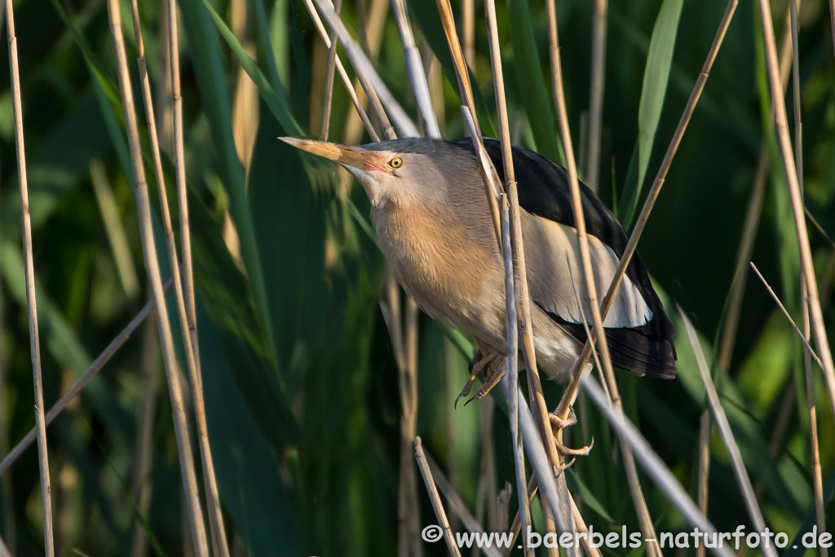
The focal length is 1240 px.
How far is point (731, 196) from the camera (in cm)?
87.3
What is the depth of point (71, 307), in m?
0.919
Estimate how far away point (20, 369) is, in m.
0.919
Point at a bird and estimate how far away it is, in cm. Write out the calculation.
Pixel: (473, 264)
Endpoints: (282, 137), (673, 360)
Size in the image = √((673 - 282)² + (360 - 137)²) = 450 px
True size ≈ 25.0 cm
Depth = focal length × true size / size in the image = 1240 × 25.0 / 450 = 68.9 cm
